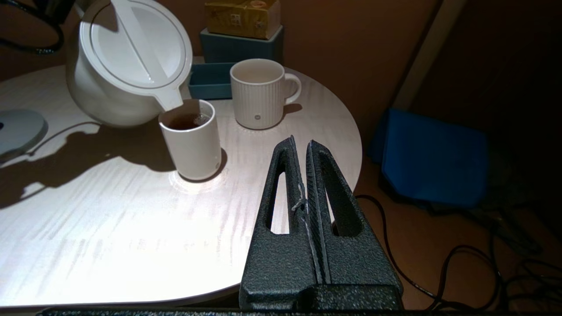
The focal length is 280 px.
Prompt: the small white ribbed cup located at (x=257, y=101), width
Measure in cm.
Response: 12.3 cm.

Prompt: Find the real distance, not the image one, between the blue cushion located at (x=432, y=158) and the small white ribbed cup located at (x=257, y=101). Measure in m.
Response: 0.500 m.

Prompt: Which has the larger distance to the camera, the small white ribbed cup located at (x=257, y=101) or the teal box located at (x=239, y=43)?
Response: The teal box.

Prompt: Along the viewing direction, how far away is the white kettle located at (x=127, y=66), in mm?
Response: 286 mm.

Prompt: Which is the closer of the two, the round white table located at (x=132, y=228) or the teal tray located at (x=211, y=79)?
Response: The round white table.

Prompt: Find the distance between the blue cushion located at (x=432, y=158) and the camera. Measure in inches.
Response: 27.8 in.

